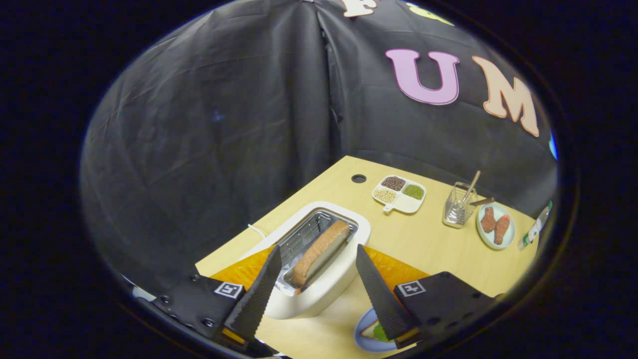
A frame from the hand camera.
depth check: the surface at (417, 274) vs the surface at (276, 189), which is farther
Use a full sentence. Of the surface at (417, 274) and the surface at (276, 189), the one sitting further away is the surface at (276, 189).
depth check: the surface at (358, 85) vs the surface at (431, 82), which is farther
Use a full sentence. Of the surface at (358, 85) and the surface at (431, 82), the one sitting further away is the surface at (358, 85).
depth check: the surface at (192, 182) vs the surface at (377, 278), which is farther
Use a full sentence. Of the surface at (192, 182) and the surface at (377, 278), the one sitting further away is the surface at (192, 182).
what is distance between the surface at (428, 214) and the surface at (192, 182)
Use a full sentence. The distance from the surface at (428, 214) to the surface at (192, 182) is 0.770 meters.
